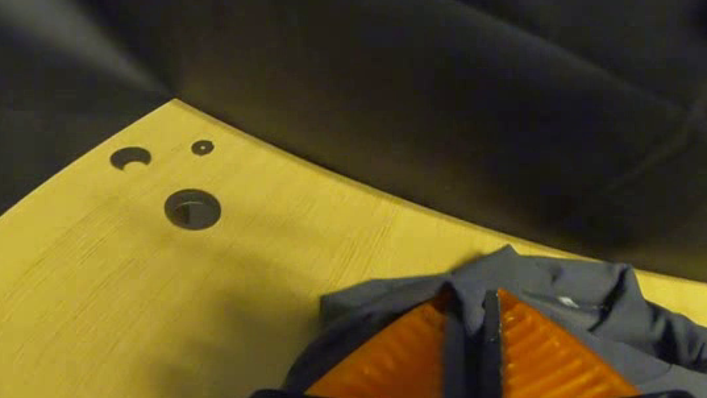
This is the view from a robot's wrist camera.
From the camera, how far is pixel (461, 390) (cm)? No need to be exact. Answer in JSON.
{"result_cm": 9}
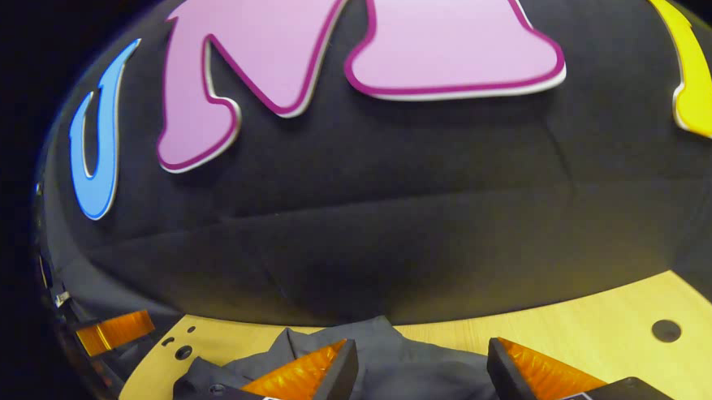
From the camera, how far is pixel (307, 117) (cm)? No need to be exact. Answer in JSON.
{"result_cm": 19}
